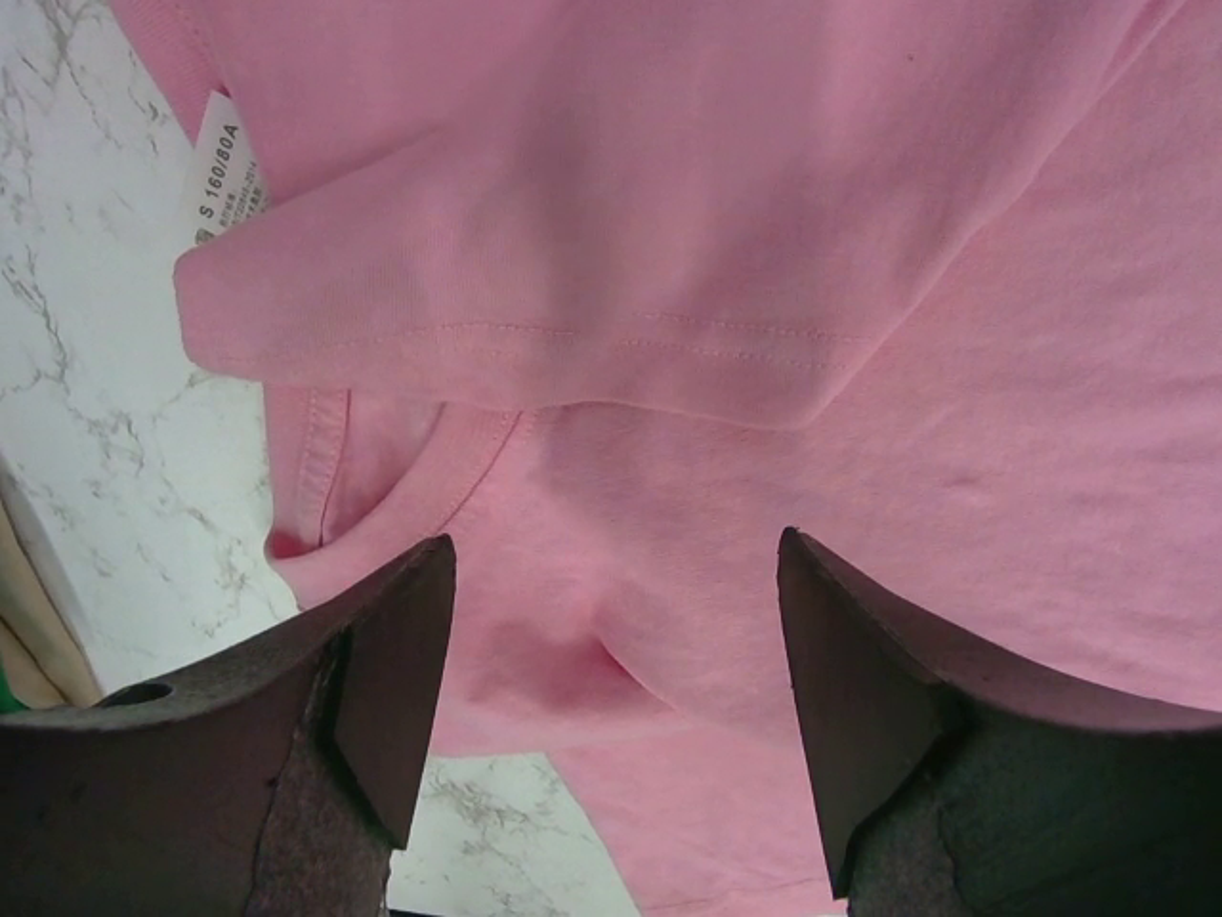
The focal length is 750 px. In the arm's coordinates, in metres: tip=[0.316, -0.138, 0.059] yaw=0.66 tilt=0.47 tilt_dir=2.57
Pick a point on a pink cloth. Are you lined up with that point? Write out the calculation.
Pink cloth: at (613, 291)
Where the gripper would land: (646, 456)
Error right in the picture ~ -0.008 m
Error up in the picture ~ 0.042 m
Picture right, in the arm's axes = (cos(yaw), sin(yaw)) = (cos(0.66), sin(0.66)) = (0.790, 0.613)
Picture up, in the arm's axes = (-sin(yaw), cos(yaw)) = (-0.613, 0.790)
Move = error right * picture right + error up * picture up = -0.008 * (0.790, 0.613) + 0.042 * (-0.613, 0.790) = (-0.032, 0.028) m
New position = tip + move = (0.316, -0.138) + (-0.032, 0.028) = (0.284, -0.110) m
Distance to move = sqrt((-0.032)**2 + 0.028**2) = 0.043 m
Lined up (within 0.02 m)? 0.043 >= 0.02, so no
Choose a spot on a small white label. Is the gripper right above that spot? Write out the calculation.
Small white label: at (226, 191)
Where the gripper would land: (646, 456)
Error right in the picture ~ -0.101 m
Error up in the picture ~ 0.063 m
Picture right, in the arm's axes = (cos(yaw), sin(yaw)) = (cos(0.66), sin(0.66)) = (0.790, 0.613)
Picture up, in the arm's axes = (-sin(yaw), cos(yaw)) = (-0.613, 0.790)
Move = error right * picture right + error up * picture up = -0.101 * (0.790, 0.613) + 0.063 * (-0.613, 0.790) = (-0.118, -0.012) m
New position = tip + move = (0.316, -0.138) + (-0.118, -0.012) = (0.198, -0.150) m
Distance to move = sqrt((-0.118)**2 + (-0.012)**2) = 0.119 m
Lined up (within 0.02 m)? 0.119 >= 0.02, so no
